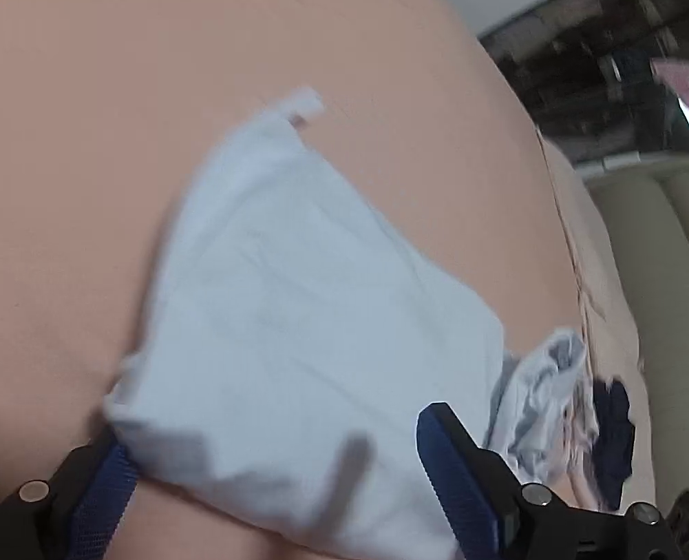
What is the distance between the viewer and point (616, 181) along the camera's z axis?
4.361 ft

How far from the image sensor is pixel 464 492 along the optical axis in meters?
0.09

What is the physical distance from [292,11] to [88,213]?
241 mm

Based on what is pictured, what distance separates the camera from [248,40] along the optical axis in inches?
8.57

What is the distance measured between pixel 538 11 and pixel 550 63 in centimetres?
26.9

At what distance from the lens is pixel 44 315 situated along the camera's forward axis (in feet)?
0.33

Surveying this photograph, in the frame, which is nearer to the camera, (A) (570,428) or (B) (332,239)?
(B) (332,239)

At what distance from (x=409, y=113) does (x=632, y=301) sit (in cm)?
111.3

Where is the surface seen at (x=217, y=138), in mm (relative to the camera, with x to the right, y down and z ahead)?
(-55, -63, 174)

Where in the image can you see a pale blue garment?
[290,317]

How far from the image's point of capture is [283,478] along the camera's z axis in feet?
0.38

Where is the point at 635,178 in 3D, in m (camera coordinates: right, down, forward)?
(1.104, -0.379, 1.285)

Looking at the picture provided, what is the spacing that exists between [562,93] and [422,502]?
2156 mm

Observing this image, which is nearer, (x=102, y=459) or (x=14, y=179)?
(x=102, y=459)

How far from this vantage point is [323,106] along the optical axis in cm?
25.0

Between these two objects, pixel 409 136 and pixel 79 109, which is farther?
pixel 409 136

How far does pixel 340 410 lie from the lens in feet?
0.46

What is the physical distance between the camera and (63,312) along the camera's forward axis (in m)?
0.10
